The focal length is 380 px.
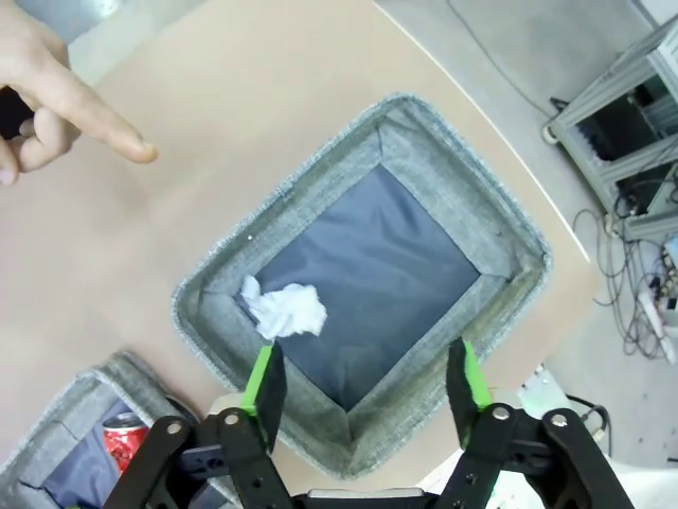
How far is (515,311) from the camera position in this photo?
1.070 feet

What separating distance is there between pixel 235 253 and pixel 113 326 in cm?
15.8

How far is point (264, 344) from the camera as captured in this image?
35.8 cm

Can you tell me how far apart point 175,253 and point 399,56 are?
13.26 inches

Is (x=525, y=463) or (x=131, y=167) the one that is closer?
(x=525, y=463)

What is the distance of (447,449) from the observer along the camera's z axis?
38.4cm

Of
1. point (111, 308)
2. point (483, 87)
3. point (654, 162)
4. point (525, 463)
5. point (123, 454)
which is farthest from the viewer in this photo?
point (483, 87)

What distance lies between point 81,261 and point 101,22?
60.27 inches

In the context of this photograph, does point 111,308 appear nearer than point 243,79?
Yes

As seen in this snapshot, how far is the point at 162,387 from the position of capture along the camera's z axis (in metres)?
0.346

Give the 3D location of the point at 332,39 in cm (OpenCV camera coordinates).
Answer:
(-1.4, -25.9, 40.0)

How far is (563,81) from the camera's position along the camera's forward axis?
147.0 centimetres

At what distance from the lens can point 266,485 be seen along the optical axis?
3.04 inches

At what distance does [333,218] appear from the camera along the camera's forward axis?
377mm

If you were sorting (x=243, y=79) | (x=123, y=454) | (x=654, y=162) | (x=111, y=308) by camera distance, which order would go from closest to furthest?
(x=123, y=454) → (x=111, y=308) → (x=243, y=79) → (x=654, y=162)

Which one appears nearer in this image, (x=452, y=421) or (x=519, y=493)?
(x=452, y=421)

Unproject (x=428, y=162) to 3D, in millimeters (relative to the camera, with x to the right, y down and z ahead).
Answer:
(87, -100, 380)

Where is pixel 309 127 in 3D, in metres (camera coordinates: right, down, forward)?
(-0.036, -0.140, 0.389)

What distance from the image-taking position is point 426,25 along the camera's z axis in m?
1.393

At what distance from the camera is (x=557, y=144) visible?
143.8 centimetres

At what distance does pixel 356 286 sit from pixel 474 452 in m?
0.291

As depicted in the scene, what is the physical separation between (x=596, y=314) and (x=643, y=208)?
0.500 m

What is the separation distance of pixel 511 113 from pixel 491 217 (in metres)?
1.305
